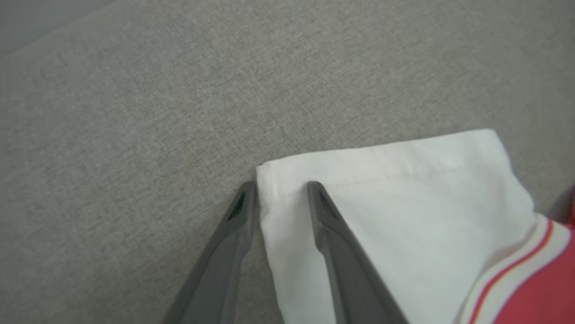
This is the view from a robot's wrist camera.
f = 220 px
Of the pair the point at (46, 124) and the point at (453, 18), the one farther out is the point at (453, 18).
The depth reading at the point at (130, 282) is 92 mm.
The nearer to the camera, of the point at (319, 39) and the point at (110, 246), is the point at (110, 246).
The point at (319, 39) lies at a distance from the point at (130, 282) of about 156 mm.
